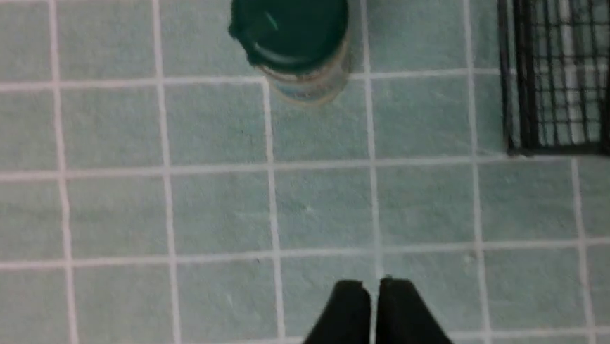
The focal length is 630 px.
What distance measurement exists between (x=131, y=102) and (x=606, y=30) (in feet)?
0.74

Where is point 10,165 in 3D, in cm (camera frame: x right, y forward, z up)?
(-13.5, 30.6, 0.3)

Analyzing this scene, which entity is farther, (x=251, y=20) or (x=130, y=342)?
(x=130, y=342)

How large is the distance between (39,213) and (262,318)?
114mm

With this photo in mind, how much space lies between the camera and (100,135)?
30.4 cm

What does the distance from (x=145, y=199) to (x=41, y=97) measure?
6.7 cm

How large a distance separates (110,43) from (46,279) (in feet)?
0.37

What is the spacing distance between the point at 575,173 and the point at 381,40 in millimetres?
111

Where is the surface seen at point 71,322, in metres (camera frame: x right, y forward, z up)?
(-0.106, 0.304, -0.069)

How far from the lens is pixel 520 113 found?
258 millimetres

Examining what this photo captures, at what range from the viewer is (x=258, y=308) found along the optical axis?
0.977 ft

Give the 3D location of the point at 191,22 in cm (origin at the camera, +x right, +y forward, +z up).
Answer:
(-5.2, 30.2, 7.0)

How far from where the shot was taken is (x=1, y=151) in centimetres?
30.7

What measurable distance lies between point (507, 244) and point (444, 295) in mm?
38

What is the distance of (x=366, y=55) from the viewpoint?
29.6cm

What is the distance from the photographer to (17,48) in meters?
0.31

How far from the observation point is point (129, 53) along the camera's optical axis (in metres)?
0.30

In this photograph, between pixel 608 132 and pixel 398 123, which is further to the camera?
pixel 398 123

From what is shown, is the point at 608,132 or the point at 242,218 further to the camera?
the point at 242,218

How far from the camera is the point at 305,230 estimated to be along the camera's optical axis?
0.30 m

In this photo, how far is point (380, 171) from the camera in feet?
0.97
